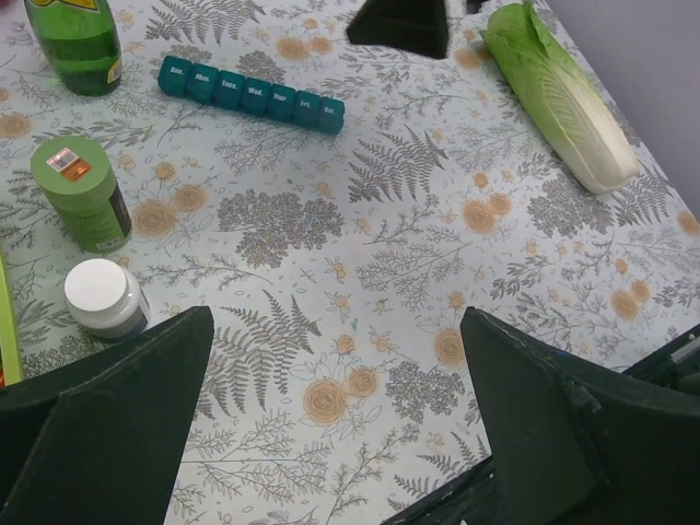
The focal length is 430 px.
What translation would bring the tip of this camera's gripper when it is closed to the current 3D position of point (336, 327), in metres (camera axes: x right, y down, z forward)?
(-0.004, 0.042, 0.271)

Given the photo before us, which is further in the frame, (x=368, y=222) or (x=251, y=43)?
(x=251, y=43)

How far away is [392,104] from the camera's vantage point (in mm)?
550

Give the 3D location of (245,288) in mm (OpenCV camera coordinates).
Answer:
(-92, 21, 410)

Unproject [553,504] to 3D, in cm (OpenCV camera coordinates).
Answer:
(4.3, 4.8, 8.5)

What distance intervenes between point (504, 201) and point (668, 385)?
0.948 feet

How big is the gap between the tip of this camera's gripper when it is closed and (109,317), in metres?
0.222

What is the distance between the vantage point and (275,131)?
0.485 metres

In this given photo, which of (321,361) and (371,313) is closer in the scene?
(321,361)

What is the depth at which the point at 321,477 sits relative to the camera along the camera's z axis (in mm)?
368

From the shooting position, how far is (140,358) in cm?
9.9

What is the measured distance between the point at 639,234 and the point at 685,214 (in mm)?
115

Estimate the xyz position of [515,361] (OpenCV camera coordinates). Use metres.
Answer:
(0.042, 0.023, 0.103)

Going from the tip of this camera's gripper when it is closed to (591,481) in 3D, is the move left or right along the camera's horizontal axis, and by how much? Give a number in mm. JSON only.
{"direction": "right", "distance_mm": 44}

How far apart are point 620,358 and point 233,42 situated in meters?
0.599

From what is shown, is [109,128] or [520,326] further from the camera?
[520,326]

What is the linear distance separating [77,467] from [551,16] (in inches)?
35.59

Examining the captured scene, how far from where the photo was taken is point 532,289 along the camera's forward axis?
504 millimetres

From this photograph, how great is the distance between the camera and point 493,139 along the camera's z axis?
0.579 meters

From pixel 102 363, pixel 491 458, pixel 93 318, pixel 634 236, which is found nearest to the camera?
pixel 102 363

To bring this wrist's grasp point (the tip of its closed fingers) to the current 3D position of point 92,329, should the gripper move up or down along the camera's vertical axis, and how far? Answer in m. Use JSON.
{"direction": "down", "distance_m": 0.028}

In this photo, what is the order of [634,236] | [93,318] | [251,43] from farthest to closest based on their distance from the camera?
[634,236] > [251,43] > [93,318]

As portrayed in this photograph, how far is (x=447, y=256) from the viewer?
48.8 centimetres

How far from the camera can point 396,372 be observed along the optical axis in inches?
16.59

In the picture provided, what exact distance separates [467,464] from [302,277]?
0.240m

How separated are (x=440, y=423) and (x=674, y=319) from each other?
37.3 cm

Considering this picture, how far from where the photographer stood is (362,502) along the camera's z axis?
1.213ft
